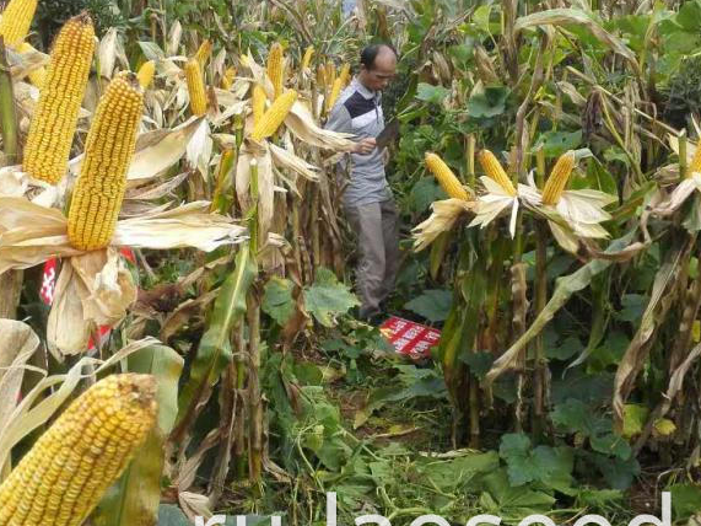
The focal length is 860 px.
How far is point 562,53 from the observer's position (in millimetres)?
3785

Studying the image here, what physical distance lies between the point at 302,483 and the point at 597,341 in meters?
1.19

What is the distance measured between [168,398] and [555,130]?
115 inches

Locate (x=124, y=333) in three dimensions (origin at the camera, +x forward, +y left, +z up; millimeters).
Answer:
(1826, 483, -151)

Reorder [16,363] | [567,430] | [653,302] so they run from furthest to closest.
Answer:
[567,430]
[653,302]
[16,363]

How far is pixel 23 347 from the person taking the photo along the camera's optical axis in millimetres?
1230

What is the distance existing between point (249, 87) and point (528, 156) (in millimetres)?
1279

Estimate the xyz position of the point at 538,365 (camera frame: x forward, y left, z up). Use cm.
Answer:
(335, -71, -39)

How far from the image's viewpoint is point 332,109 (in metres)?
5.34

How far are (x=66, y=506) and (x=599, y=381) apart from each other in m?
2.82

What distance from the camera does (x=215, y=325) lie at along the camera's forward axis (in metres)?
2.34

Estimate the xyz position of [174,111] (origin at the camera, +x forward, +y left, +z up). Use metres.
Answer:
(4.13, 0.85, 0.73)

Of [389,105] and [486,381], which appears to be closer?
[486,381]

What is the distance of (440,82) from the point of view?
5800mm

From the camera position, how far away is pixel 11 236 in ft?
4.58

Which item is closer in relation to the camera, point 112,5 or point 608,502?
point 608,502

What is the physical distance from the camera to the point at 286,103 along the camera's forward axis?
301 centimetres

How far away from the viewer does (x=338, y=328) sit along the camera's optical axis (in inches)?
194

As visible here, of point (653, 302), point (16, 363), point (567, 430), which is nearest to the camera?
point (16, 363)

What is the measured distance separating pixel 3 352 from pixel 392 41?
6.98 metres

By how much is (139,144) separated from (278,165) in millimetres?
1585

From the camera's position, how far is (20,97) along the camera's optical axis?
2342 mm
